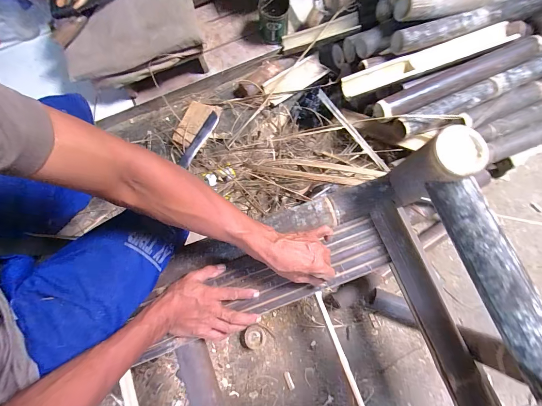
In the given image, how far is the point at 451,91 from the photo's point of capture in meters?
0.729

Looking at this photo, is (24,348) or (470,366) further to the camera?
(470,366)

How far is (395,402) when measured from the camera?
2.485ft

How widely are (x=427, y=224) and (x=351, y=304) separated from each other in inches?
13.50

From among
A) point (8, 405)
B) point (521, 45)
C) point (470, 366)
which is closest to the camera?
point (8, 405)

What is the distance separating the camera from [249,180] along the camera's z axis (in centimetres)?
83.7

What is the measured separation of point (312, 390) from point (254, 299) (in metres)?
0.470

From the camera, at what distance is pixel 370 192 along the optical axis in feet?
1.778

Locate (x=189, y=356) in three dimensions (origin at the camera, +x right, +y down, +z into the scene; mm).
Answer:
(-148, 281, 501)

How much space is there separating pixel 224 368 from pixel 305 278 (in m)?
0.518

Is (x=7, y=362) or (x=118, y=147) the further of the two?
(x=7, y=362)

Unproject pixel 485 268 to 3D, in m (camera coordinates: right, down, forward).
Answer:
(0.309, 0.094, 0.395)

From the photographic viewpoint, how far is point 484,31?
0.726 m

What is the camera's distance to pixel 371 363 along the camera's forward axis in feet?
2.570

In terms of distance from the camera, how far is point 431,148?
40.4cm

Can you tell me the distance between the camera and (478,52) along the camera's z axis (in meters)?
0.724

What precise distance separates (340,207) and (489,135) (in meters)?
0.603

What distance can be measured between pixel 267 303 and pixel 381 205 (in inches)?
11.45

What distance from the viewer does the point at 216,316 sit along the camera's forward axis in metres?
0.480

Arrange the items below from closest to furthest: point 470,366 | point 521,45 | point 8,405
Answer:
point 8,405, point 470,366, point 521,45

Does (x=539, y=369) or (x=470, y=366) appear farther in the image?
(x=470, y=366)

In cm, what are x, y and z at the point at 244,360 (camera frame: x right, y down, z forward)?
(-7.7, 45.9, 79.9)

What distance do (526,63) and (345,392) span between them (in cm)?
102.2
